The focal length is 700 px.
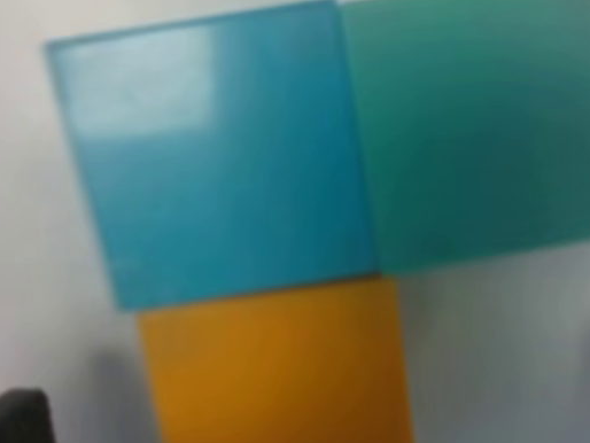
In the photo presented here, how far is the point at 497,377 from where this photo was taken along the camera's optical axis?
16.5cm

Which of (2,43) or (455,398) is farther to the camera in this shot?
(455,398)

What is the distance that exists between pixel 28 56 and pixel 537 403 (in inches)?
5.42

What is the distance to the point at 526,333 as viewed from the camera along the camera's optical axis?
0.163m

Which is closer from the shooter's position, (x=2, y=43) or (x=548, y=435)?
(x=2, y=43)

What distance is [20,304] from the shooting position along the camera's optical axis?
153mm

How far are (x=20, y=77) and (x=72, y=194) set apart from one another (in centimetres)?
2.5

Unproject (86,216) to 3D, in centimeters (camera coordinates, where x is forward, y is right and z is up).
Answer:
(15.0, -4.4, 0.1)

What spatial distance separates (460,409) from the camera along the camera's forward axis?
6.54 inches

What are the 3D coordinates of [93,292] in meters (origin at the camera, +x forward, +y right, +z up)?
(0.154, -0.044, -0.015)

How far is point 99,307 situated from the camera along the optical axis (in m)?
0.155

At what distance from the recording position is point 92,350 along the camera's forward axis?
0.513 feet

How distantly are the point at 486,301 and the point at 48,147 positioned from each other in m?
0.101

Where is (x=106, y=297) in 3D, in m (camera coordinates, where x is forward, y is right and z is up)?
(0.154, -0.041, -0.017)

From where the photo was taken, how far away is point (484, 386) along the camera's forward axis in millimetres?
165

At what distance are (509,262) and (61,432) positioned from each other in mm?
108

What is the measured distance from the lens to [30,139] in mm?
146

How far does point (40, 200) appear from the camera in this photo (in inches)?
5.86

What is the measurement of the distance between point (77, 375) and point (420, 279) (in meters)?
0.080
